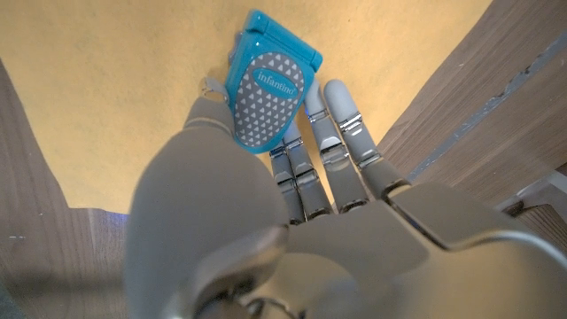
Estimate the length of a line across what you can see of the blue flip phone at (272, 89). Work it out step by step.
Actual size ≈ 4.5 cm
Edges: (230, 69), (301, 104)
Size in the image = √((301 − 230)² + (104 − 69)²) = 79 px
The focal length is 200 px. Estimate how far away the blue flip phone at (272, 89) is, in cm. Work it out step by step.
Distance from the camera = focal length × actual size ÷ size in the image = 200 × 4.5 ÷ 79 = 11.4 cm
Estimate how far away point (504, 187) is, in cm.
32.6
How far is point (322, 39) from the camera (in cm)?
14.1
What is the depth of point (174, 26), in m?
0.12
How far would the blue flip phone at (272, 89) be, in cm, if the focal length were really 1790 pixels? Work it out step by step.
Distance from the camera = focal length × actual size ÷ size in the image = 1790 × 4.5 ÷ 79 = 102.0 cm
